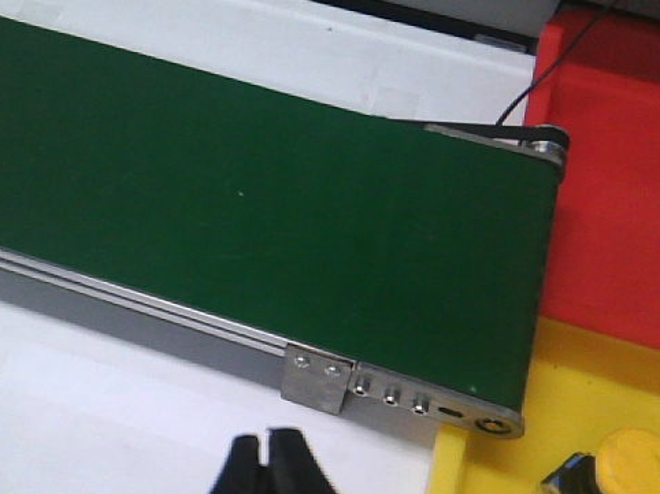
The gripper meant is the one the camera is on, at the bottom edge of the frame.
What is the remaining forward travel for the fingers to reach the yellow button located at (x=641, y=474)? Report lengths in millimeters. 146 mm
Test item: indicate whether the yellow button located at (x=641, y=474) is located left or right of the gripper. right
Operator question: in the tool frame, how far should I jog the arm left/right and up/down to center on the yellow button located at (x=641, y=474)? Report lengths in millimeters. right: 156 mm, down: 97 mm
